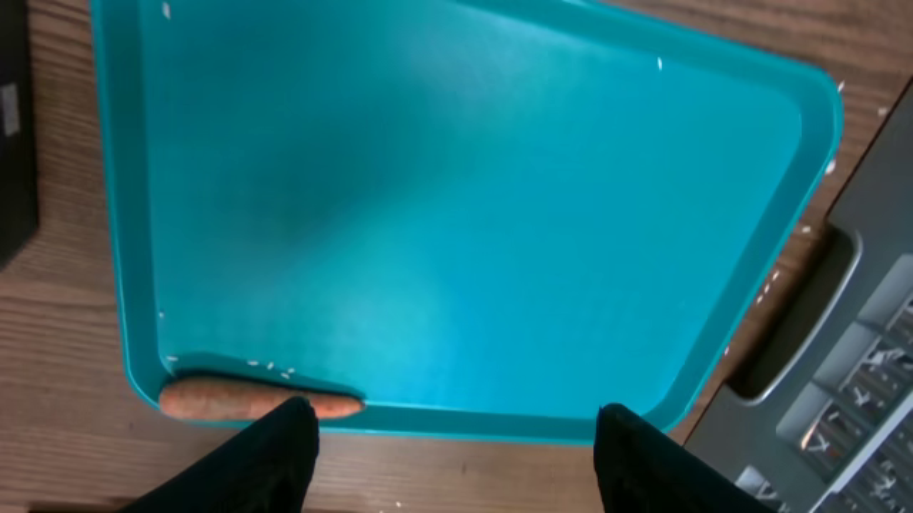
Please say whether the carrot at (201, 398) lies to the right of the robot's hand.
No

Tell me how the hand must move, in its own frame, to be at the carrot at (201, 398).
Left: 0.162 metres, down: 0.136 metres, forward: 0.151 metres

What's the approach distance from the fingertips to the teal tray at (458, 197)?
0.195 metres

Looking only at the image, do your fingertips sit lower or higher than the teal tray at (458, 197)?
Lower

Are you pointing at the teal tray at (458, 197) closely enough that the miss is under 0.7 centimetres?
No

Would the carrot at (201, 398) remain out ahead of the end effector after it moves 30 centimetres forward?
No

